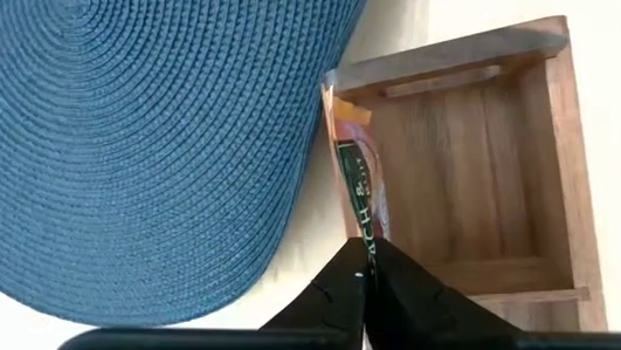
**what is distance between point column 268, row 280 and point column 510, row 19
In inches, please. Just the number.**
6.4

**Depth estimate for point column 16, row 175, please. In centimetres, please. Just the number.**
24.1

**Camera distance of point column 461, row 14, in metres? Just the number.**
0.161

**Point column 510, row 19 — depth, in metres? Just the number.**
0.154

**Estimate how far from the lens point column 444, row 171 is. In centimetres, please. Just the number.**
15.4

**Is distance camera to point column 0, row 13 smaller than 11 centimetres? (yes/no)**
No.

